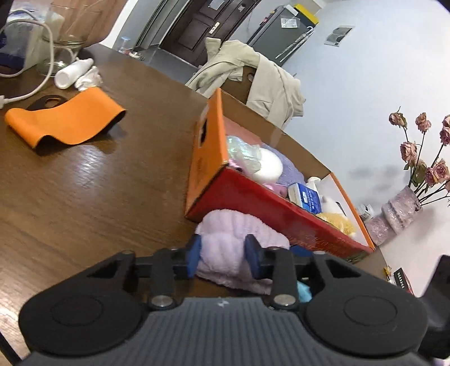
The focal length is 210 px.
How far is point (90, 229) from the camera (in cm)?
13.0
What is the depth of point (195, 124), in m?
0.338
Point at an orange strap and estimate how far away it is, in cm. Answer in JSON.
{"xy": [75, 121], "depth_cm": 16.9}
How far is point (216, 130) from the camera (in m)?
0.203
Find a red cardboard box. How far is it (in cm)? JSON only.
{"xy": [216, 186], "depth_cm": 16.7}
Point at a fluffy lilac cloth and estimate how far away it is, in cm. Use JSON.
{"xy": [224, 229], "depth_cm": 15.5}
